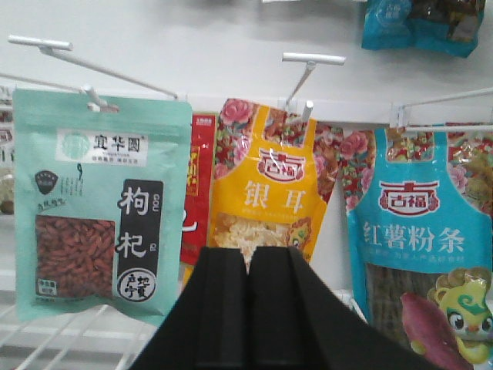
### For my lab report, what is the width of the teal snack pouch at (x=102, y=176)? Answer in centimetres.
13.1 centimetres.

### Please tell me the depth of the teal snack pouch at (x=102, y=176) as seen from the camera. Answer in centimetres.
30.2 centimetres.

